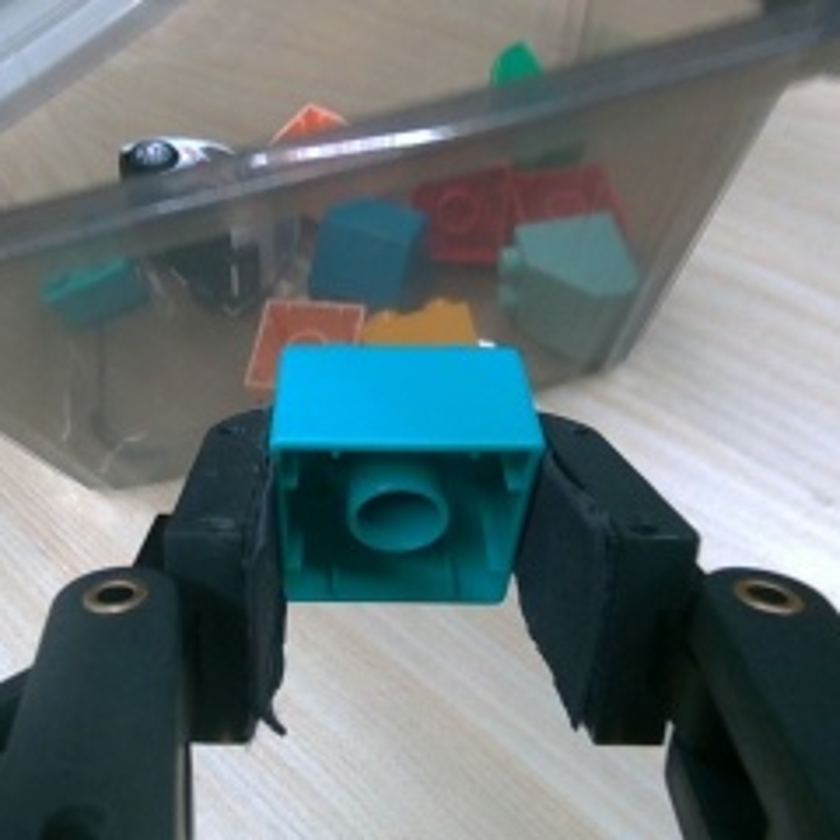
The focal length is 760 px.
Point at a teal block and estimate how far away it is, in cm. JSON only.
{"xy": [99, 292], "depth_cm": 15.1}
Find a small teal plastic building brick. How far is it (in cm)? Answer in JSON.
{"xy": [407, 439], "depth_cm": 8.6}
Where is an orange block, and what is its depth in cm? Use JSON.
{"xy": [442, 323], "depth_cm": 19.1}
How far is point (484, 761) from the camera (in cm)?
19.4
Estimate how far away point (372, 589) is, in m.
0.102
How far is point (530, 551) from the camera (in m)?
0.093
